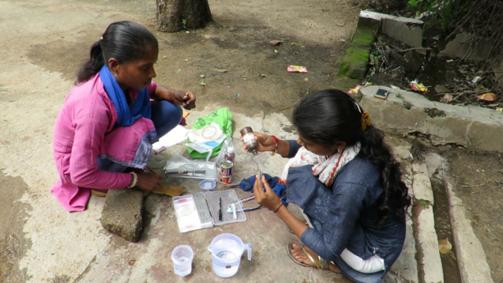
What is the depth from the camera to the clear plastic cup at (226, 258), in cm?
208.4
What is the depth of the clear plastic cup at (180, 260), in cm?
199.6
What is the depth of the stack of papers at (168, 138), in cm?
313.9
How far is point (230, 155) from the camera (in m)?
2.779
